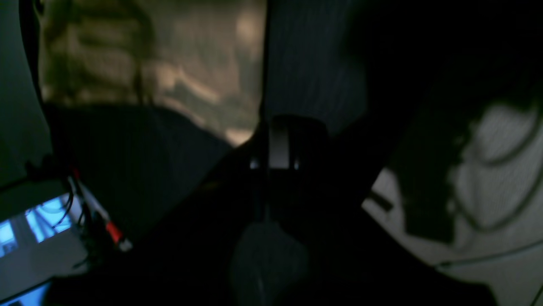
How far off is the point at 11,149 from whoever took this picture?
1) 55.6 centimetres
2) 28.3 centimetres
1) 55.6 centimetres

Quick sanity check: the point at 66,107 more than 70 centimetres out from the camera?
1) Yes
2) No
2) No

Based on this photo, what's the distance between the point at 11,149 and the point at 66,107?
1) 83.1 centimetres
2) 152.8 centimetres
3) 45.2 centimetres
3) 45.2 centimetres

